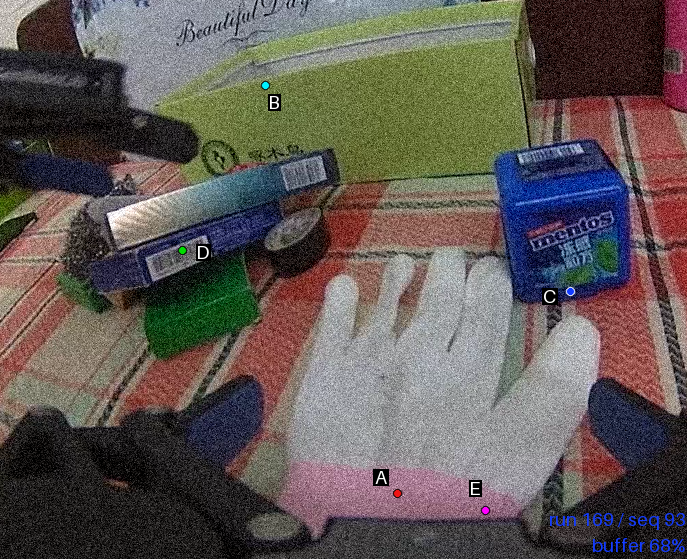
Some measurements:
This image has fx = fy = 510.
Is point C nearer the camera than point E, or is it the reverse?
point E
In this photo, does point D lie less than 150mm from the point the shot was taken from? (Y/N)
N
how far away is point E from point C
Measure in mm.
114
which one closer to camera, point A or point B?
point A
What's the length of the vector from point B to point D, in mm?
145
